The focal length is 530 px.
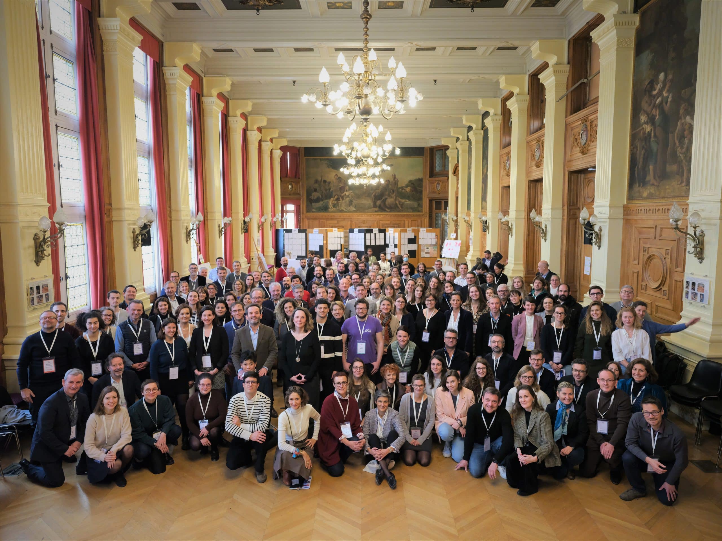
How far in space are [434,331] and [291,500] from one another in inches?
125

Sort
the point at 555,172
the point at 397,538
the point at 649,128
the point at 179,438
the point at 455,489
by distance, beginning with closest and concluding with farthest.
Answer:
1. the point at 397,538
2. the point at 455,489
3. the point at 179,438
4. the point at 649,128
5. the point at 555,172

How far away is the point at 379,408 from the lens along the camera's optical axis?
18.9 ft

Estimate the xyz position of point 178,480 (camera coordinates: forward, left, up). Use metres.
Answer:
(5.41, 1.88, -2.16)

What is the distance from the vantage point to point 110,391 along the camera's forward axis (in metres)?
5.30

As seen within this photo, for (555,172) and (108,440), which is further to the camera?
(555,172)

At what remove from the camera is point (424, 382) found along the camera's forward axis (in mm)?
5883

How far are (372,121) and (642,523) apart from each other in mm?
18729

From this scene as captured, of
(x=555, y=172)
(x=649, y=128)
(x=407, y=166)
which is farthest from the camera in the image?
(x=407, y=166)

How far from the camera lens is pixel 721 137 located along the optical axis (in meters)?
6.35

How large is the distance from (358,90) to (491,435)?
16.7 feet

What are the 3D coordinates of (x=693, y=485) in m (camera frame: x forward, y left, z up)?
(5.25, -3.32, -2.15)

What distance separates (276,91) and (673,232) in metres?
12.9

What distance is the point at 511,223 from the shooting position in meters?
14.5

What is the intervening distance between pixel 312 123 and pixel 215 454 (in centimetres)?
1864

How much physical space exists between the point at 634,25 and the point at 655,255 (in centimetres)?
371

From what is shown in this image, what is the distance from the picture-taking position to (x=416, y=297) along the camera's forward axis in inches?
319

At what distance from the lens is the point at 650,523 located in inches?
182

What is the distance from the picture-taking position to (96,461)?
17.1 ft

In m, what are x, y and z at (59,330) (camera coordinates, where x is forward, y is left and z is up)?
(5.93, 3.39, -0.68)

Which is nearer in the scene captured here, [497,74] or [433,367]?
[433,367]

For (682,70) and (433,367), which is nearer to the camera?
(433,367)

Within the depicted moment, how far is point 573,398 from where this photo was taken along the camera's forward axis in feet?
18.2
